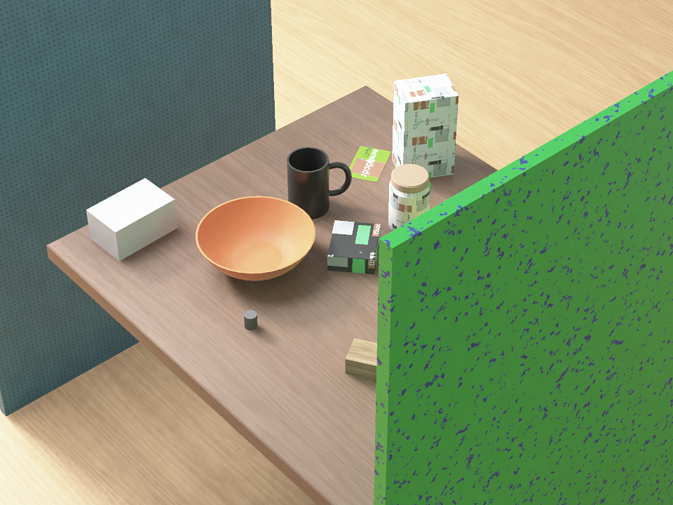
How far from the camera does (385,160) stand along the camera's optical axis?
7.943 ft

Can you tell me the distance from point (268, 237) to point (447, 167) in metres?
0.329

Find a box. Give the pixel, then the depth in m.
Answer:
(354, 247), 2.209 m

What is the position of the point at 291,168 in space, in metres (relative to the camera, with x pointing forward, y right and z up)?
(2.255, -0.070, 0.129)

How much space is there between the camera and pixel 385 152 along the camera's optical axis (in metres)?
2.437

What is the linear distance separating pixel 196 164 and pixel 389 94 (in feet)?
3.074

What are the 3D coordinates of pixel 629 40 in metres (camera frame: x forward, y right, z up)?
(3.818, 0.766, 0.555)

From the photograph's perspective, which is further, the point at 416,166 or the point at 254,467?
the point at 254,467

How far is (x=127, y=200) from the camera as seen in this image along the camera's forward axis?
2250 mm

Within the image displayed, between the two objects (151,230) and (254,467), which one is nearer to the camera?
(151,230)

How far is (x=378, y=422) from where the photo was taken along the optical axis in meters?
1.656

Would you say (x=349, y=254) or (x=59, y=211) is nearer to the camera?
(x=349, y=254)

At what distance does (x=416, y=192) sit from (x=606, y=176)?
1.828 ft

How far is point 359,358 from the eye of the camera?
2.032 m

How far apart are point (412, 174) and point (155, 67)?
0.627 m

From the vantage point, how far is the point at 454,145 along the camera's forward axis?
2353mm

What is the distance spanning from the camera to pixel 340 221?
2.256m

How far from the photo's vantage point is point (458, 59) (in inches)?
147.78

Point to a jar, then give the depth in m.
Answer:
(408, 194), 2.217 m
